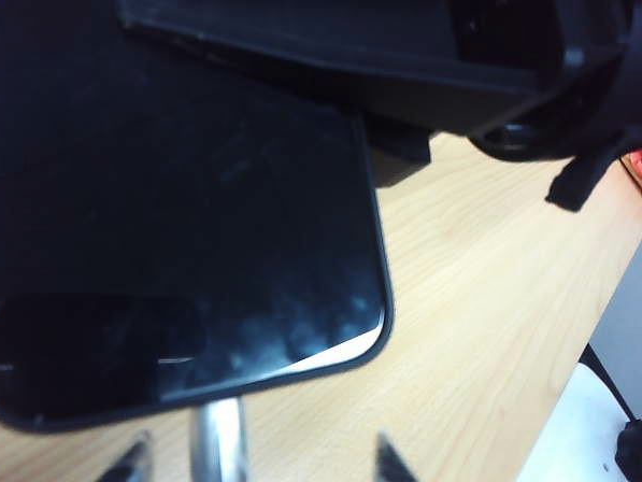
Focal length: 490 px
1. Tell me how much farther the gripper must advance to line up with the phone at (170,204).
22 mm
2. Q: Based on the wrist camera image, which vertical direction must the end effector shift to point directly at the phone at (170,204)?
Up
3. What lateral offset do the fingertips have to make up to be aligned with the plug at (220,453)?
Left by 7 mm
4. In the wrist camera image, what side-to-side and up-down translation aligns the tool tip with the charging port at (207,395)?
Left by 10 mm, up by 13 mm
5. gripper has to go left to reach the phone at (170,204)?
Yes
